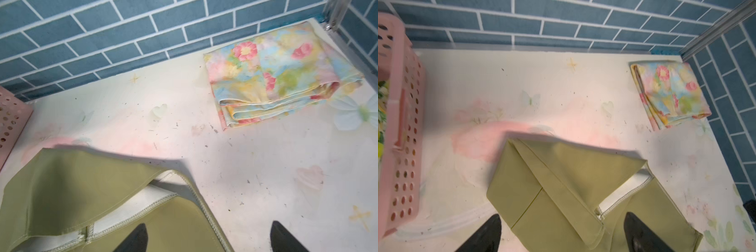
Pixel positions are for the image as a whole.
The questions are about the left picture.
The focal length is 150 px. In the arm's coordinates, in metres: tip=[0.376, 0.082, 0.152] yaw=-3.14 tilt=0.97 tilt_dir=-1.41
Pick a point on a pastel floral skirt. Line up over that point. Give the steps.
Pastel floral skirt: pixel (275, 79)
Going straight down, the gripper lands at: (227, 229)
Gap right in the picture ≈ 0.106 m
Gap up in the picture ≈ 0.231 m
Picture right, in the arm's axes = (cos(yaw), sin(yaw)) = (cos(-3.14), sin(-3.14)) = (-1.000, -0.002)
Picture up, in the arm's axes = (-sin(yaw), cos(yaw)) = (0.002, -1.000)
Move = gap right * picture right + gap up * picture up = 0.106 * (-1.000, -0.002) + 0.231 * (0.002, -1.000) = (-0.106, -0.231) m
Target = tip + move = (0.376, 0.082) + (-0.106, -0.231) = (0.270, -0.149) m
Distance to move = sqrt((-0.106)^2 + (-0.231)^2) = 0.254 m
Lined up to begin with (within 0.02 m)? 0.254 >= 0.02, so no
